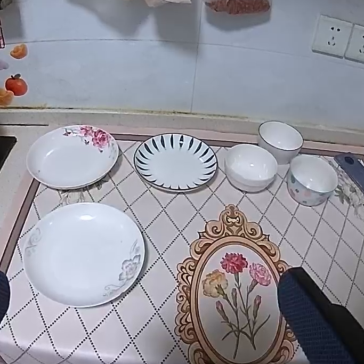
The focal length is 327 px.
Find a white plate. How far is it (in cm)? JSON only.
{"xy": [83, 253], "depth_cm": 53.8}
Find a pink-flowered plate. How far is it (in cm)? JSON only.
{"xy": [72, 157], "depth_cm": 72.5}
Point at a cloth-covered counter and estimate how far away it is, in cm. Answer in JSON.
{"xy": [327, 238], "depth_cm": 56.0}
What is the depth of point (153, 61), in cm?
68.6
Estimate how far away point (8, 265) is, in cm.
52.3
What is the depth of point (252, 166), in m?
0.675
